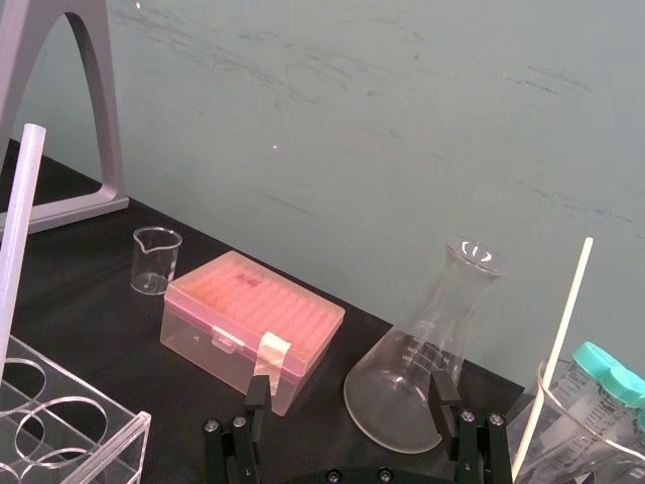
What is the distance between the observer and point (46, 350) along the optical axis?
265 millimetres

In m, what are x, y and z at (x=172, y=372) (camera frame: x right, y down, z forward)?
(-0.110, 0.089, 0.282)

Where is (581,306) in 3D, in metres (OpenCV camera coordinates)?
(0.384, 0.087, 0.594)

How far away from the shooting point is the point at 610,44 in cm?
48.8

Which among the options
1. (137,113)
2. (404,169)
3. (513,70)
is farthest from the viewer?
(137,113)

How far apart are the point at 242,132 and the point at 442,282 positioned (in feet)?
1.77

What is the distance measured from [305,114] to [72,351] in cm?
49.8

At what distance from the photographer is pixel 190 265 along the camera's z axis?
0.41m

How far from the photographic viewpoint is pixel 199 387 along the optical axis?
27.8 cm

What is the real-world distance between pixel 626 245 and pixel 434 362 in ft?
1.50

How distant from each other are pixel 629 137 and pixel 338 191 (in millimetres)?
410

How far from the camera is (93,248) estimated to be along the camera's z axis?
376 mm

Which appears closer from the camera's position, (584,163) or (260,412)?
(260,412)

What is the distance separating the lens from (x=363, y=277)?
707mm

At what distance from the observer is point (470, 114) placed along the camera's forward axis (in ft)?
1.86

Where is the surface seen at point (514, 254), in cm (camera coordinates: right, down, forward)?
(28.8, 0.9, 60.5)

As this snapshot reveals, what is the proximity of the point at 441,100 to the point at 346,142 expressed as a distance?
158 millimetres

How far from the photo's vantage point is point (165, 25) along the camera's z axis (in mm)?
678

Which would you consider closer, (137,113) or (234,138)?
(234,138)

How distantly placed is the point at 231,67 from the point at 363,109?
240 mm

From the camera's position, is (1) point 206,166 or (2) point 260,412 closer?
(2) point 260,412

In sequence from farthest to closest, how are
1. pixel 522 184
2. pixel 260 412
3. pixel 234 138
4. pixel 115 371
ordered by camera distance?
1. pixel 234 138
2. pixel 522 184
3. pixel 115 371
4. pixel 260 412

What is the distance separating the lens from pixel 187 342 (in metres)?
0.29
